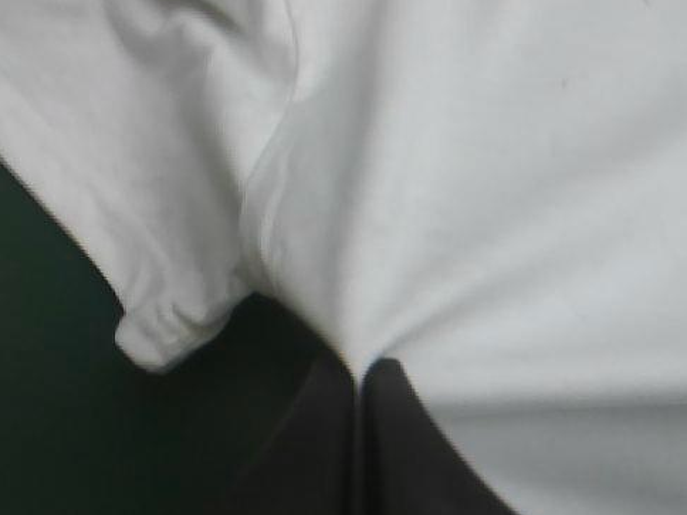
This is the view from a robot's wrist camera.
Give me the range from the camera to the short sleeve at (121, 159).

Around 258 mm

Please tell me the depth of point (325, 375) as seen from the camera.

Around 109 mm

Give me the direct distance from the short sleeve at (121, 159) to point (102, 420).

Around 92 mm

Work out how far point (9, 460) is from point (325, 375).

Around 176 mm

